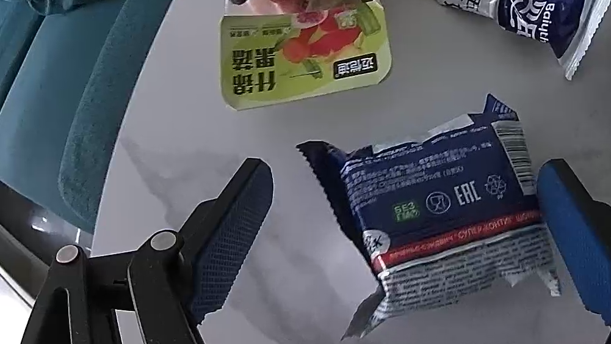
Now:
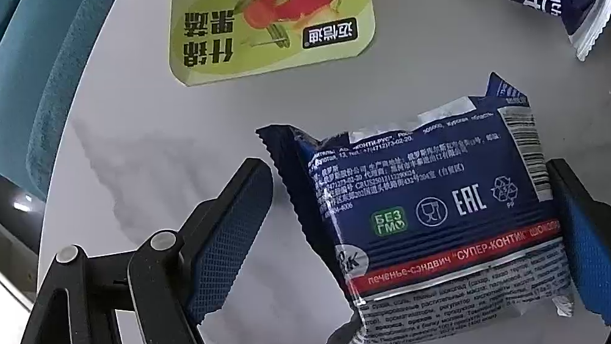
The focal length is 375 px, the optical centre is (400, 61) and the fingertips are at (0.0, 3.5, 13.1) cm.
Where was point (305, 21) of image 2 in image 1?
[334, 57]
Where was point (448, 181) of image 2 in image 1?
[451, 180]
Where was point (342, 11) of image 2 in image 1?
[364, 48]
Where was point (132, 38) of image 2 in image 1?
[176, 67]
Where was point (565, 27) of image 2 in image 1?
[553, 51]
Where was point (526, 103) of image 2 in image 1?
[515, 118]
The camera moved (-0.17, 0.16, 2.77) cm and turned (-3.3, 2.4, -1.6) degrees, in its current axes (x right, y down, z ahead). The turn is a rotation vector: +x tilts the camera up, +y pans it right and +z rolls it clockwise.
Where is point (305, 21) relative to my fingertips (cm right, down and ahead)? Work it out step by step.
In image 1: (334, 57)
Lens distortion: too large to triangulate
Depth ≈ 11.2 cm
Right of the camera = (x - centre x) × depth / focal length = (305 - 400) × 11.2 / 375 = -2.8 cm
Down from the camera = (y - centre y) × depth / focal length = (21 - 61) × 11.2 / 375 = -1.2 cm
Offset = (right, down, depth) - fingertips = (-2.8, -1.2, 11.2) - (0.0, 3.5, 13.1) = (-2.8, -4.7, -1.9) cm
Between the fingers? no
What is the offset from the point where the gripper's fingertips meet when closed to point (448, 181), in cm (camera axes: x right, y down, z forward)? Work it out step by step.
In image 1: (451, 180)
Lens distortion: small
With the camera's turn undone = (451, 180) rotated by (3.3, -2.4, 1.6) degrees = (431, 157)
Parallax in y = 157 - 181 = -24 px
Pixels from centre = 157 - 61 = 96 px
Depth = (focal length × move down - pixels from centre × move ahead) / parallax = (375 × 0.16 - 96 × 2.77) / (-24) = (60 - 265.92) / (-24) = -205.92 / (-24) = 8.6 cm
Right of the camera ≈ 1.2 cm
Down from the camera ≈ 2.9 cm
Offset = (right, down, depth) - fingertips = (1.2, 2.9, 8.6) - (0.0, 3.5, 13.1) = (1.2, -0.6, -4.5) cm
Between the fingers? maybe
